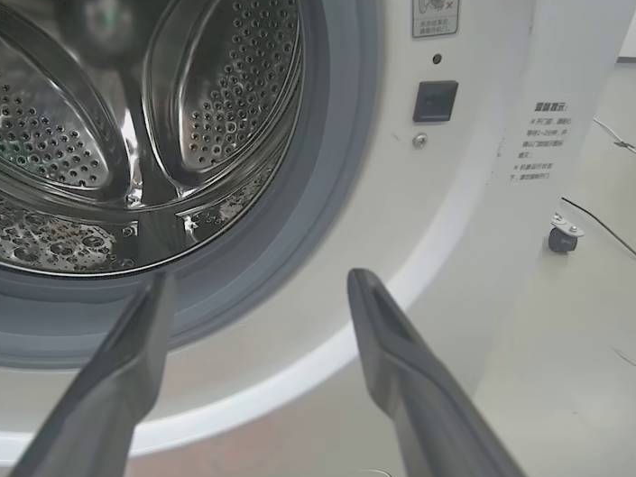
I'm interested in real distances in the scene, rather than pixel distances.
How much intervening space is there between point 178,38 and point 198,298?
1.159 ft

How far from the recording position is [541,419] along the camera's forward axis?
63.0cm

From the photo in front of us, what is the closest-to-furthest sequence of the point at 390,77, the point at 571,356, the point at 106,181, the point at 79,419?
the point at 79,419, the point at 390,77, the point at 106,181, the point at 571,356

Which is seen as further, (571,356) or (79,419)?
(571,356)

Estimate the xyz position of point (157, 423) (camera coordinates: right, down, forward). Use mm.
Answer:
(-111, 130, 292)

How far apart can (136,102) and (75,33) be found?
97 millimetres

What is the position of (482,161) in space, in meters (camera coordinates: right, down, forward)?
(0.085, -0.040, 0.246)

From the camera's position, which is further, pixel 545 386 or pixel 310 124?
pixel 545 386

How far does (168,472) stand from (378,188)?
0.246 m

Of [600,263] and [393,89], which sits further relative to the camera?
[600,263]

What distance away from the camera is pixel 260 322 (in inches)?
10.85

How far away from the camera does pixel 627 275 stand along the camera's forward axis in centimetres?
96.4

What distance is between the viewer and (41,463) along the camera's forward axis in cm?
5.5

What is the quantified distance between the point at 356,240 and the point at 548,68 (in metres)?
0.125

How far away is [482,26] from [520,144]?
0.205 ft

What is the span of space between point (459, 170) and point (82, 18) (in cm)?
42.9

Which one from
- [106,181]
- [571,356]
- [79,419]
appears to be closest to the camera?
[79,419]

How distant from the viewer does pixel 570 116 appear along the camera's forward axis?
24.1 cm

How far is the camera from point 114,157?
529mm

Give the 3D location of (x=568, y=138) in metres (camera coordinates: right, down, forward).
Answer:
(0.130, -0.052, 0.250)

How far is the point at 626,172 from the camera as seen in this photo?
4.679 ft

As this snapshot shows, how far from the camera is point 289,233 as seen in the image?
24.2 cm

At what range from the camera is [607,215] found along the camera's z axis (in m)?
1.179
